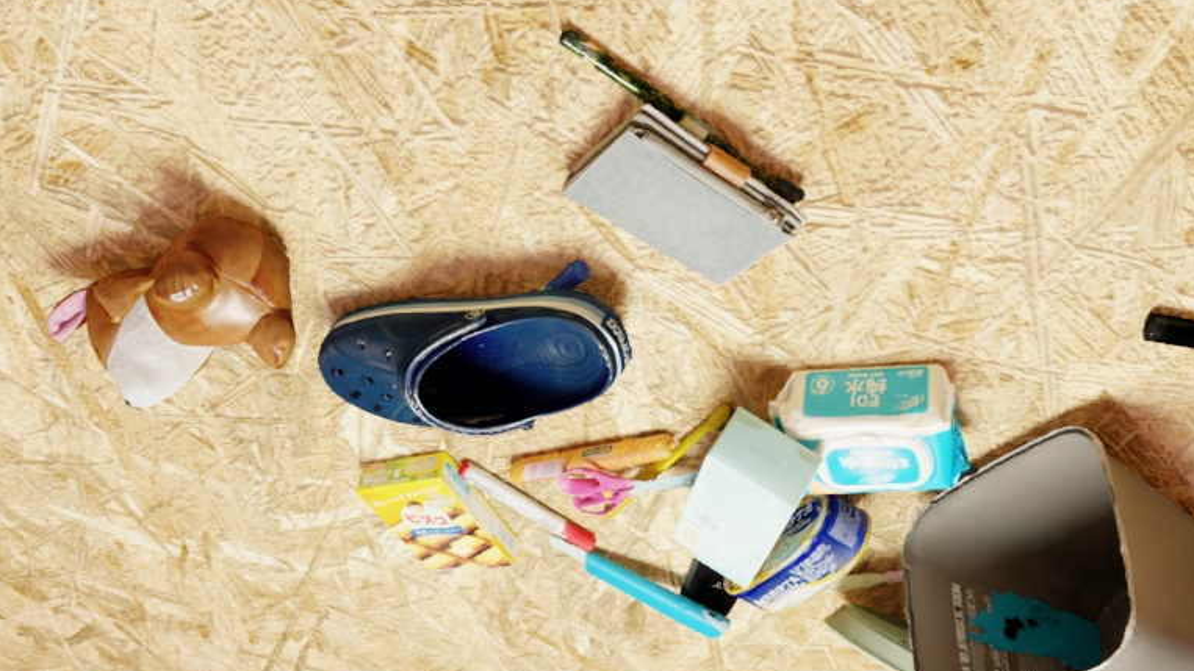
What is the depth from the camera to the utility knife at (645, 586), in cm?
131.0
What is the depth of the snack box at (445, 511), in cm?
127.6
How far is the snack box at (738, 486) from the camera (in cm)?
109.9
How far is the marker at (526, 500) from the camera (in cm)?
125.6
